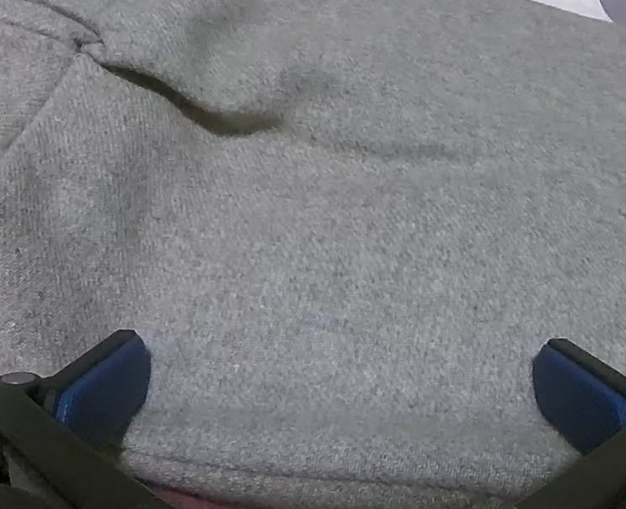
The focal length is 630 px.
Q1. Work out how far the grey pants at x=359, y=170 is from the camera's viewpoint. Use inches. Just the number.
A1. 7.3

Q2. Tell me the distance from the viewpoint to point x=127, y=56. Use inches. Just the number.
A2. 7.1

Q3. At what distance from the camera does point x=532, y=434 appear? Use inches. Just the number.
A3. 5.0

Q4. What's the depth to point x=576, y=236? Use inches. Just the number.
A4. 6.8

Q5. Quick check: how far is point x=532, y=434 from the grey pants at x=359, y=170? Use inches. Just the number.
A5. 3.6

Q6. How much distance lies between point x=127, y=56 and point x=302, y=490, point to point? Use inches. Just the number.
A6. 5.3

